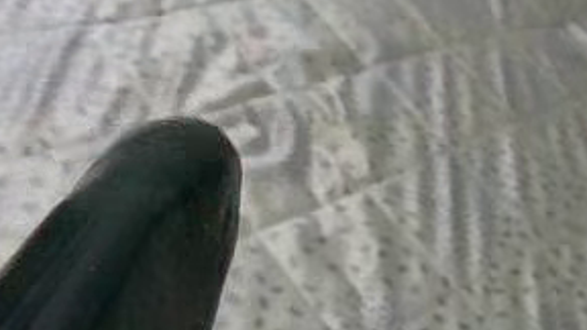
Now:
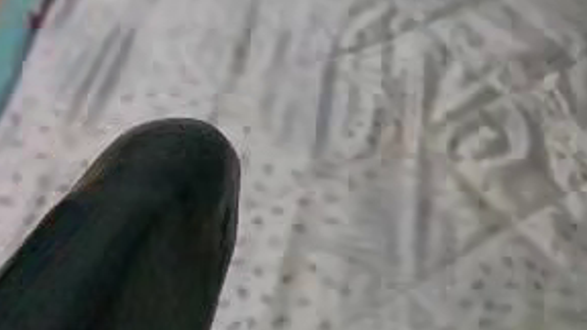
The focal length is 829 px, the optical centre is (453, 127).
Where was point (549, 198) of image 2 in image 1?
[300, 208]
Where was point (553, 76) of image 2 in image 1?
[336, 80]
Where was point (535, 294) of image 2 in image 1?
[258, 311]
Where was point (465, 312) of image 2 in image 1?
hidden
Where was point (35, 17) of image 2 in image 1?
out of view
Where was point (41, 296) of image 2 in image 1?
on the gripper
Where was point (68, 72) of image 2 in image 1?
out of view
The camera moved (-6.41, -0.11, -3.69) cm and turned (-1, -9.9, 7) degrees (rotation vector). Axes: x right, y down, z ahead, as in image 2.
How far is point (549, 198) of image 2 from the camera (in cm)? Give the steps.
In image 1: (300, 208)
Lens distortion: small
With the camera's turn undone = (300, 208) rotated by (1, 9.9, -7) degrees = (455, 201)
Shift in x = 455 - 549 = -94 px
Pixels from centre = 455 - 453 = 2 px
Depth = (focal length * move right - pixels from centre * move ahead) / shift = (829 * (-6.41) - 2 * (-3.69)) / (-94) = (-5313.89 - (-7.38)) / (-94) = -5306.51 / (-94) = 56.5 cm
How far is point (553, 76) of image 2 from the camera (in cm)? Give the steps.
In image 1: (336, 80)
Lens distortion: small
With the camera's turn undone = (336, 80) rotated by (1, 9.9, -7) degrees = (474, 72)
Shift in x = 474 - 553 = -79 px
Pixels from centre = 474 - 453 = 21 px
Depth = (focal length * move right - pixels from centre * move ahead) / shift = (829 * (-6.41) - 21 * (-3.69)) / (-79) = (-5313.89 - (-77.49)) / (-79) = -5236.4 / (-79) = 66.3 cm
